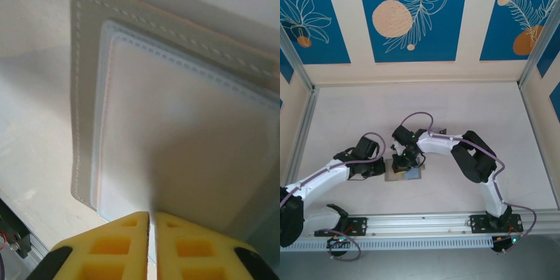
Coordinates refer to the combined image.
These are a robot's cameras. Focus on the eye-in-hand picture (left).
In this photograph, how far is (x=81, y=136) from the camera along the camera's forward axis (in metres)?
0.111

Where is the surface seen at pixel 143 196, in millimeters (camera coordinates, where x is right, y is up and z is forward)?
(1, -24, 98)

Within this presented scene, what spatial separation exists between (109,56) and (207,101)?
0.125 feet

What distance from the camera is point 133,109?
0.266ft

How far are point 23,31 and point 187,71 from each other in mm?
83

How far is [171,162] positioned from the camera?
0.080 meters

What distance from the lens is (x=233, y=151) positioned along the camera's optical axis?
2.54 inches

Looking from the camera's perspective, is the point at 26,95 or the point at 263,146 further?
the point at 26,95

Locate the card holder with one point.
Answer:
[87, 117]

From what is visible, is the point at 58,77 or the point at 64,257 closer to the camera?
the point at 64,257

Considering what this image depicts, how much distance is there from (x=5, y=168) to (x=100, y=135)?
0.149m

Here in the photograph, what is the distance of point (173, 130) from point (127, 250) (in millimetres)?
40

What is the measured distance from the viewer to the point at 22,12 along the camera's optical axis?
99mm

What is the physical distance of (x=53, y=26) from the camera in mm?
91

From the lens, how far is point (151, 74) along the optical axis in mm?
71

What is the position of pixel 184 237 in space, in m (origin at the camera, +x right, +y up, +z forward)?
(0.014, -0.030, 0.070)

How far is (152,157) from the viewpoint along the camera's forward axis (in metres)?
0.085

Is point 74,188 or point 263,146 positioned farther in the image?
point 74,188
